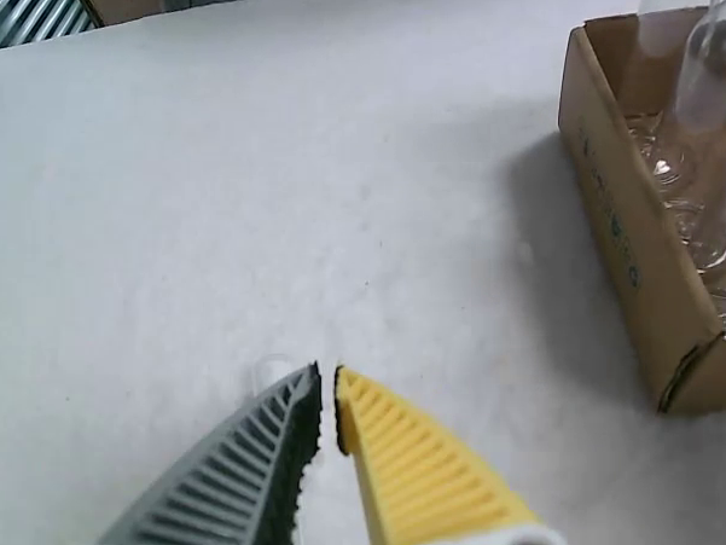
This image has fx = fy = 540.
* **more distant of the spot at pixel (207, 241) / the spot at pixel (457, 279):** The spot at pixel (207, 241)
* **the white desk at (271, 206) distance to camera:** 261 mm
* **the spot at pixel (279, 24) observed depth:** 366 mm
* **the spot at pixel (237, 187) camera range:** 272 mm
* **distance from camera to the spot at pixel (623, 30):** 225 mm
